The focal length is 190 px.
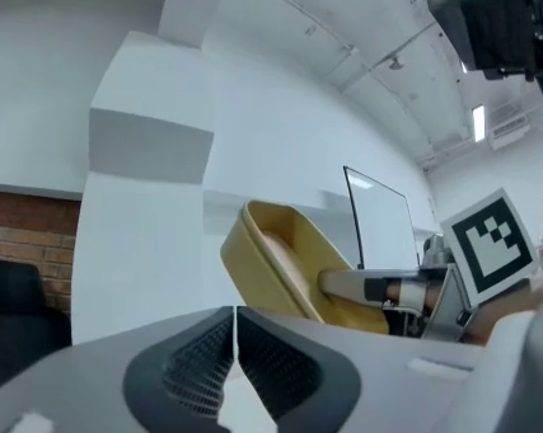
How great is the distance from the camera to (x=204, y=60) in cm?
67.1

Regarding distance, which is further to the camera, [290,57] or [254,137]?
[290,57]

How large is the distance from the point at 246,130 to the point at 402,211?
1.611 meters

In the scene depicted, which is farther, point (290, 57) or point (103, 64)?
point (290, 57)

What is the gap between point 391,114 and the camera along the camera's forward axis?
2592 mm

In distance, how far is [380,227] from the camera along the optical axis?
127.6cm

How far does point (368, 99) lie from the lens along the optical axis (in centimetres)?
232.4

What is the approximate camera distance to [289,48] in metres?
1.578

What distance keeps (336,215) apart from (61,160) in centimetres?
145.7

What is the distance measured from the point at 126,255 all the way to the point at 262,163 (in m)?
0.732

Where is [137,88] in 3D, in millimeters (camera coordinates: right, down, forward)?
(-420, -429, 457)

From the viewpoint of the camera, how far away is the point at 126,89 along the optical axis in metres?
0.431

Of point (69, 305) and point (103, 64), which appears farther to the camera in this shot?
point (103, 64)

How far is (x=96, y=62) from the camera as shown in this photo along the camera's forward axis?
53.4 cm

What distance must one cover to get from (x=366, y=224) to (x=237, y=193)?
2.712 ft

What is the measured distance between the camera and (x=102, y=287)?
0.405 m

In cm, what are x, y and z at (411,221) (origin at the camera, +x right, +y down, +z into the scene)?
(144.7, 5.7, 182.5)
